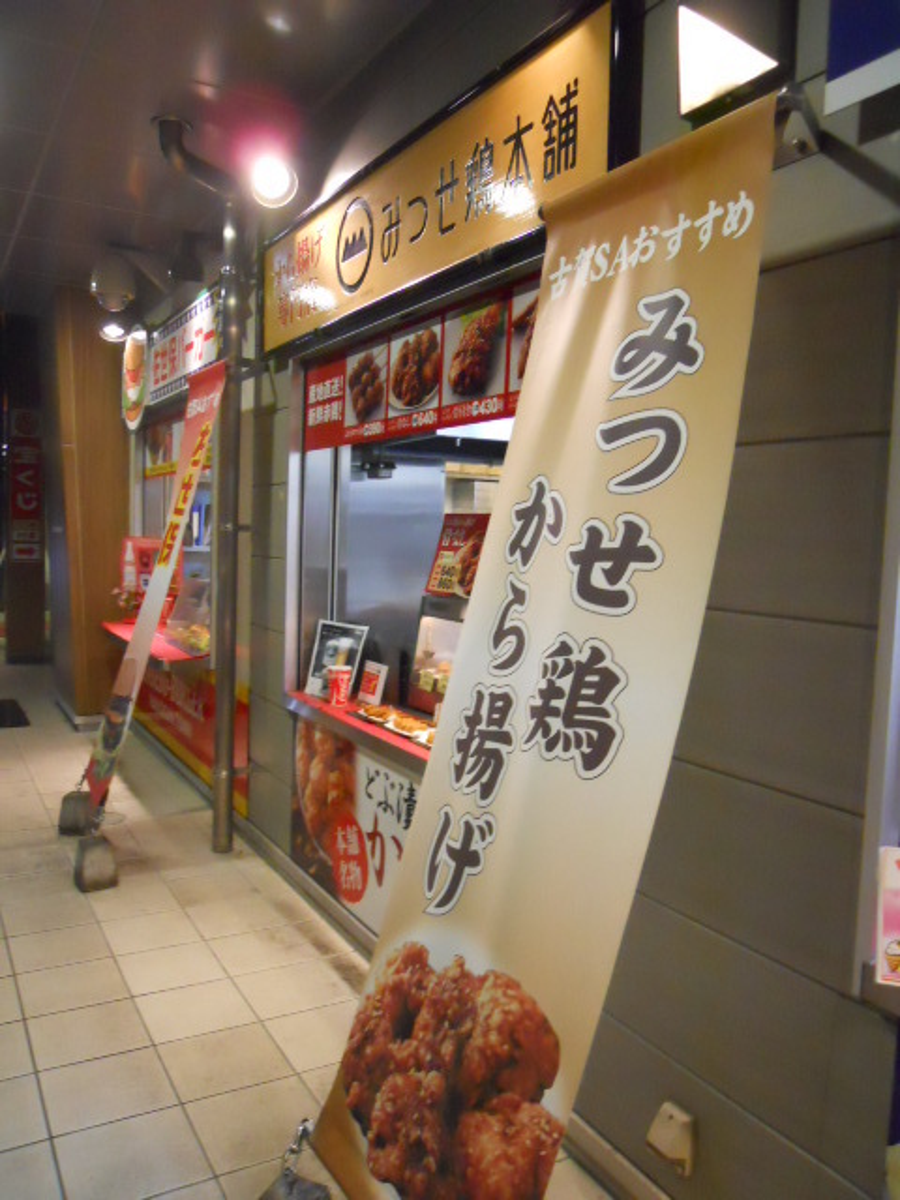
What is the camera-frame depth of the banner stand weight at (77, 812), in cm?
443.9
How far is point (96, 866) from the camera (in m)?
3.722
